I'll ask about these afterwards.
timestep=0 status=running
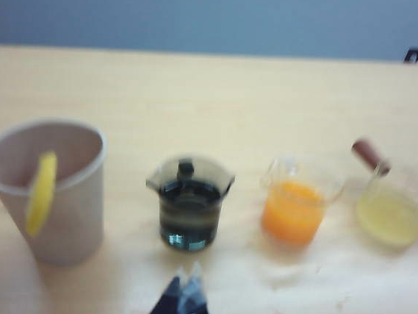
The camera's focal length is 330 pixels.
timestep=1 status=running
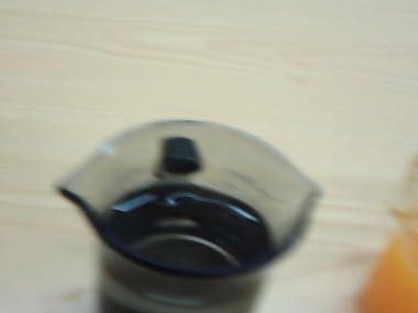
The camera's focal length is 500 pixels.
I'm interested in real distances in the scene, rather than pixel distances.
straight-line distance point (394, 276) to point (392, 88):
189 millimetres
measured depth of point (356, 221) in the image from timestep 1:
215 millimetres
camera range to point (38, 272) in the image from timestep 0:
248 millimetres
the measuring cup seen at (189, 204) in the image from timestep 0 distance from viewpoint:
247 millimetres
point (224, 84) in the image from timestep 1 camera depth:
291 millimetres
